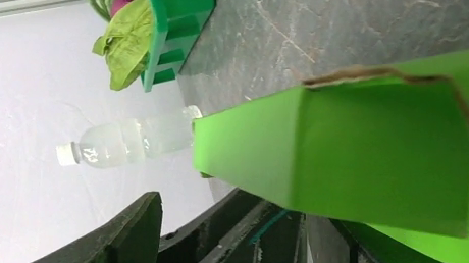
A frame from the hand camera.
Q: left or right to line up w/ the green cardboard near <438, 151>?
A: right
